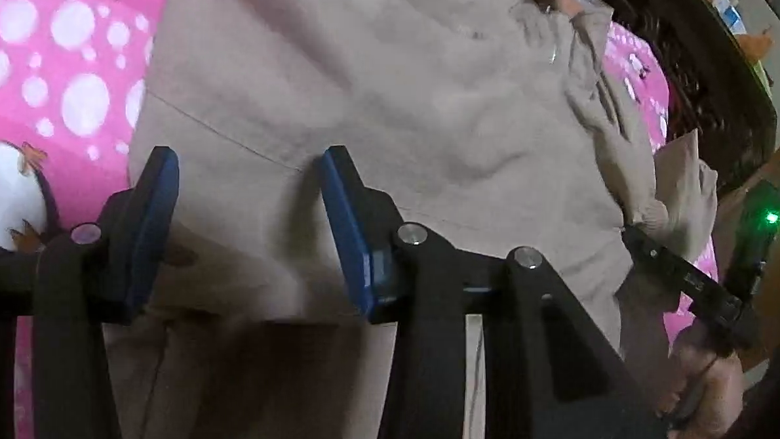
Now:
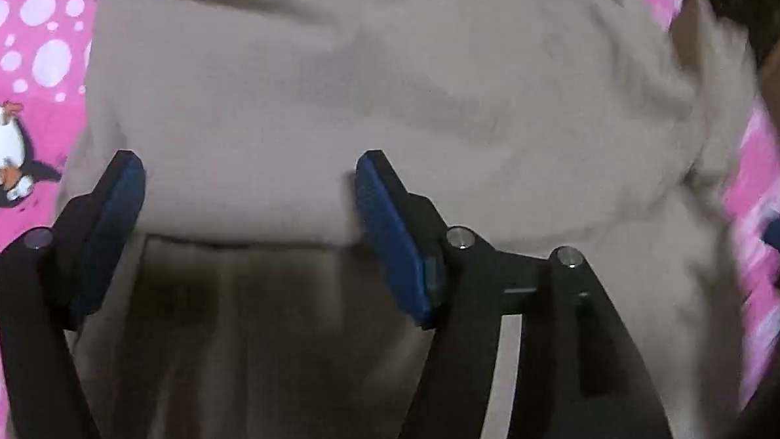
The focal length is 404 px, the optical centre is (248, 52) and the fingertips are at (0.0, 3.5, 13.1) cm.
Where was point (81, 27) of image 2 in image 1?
[124, 65]
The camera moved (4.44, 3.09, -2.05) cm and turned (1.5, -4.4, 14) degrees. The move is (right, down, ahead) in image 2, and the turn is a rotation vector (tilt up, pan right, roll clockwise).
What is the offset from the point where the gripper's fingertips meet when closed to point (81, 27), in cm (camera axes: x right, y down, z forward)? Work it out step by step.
In image 1: (124, 65)
Lens distortion: too large to triangulate
Depth by eye ≈ 17.9 cm
Right of the camera ≈ -7.9 cm
Down from the camera ≈ -1.2 cm
Offset = (right, down, depth) − fingertips = (-7.9, -1.2, 17.9) − (0.0, 3.5, 13.1) = (-7.9, -4.7, 4.8) cm
Between the fingers? no
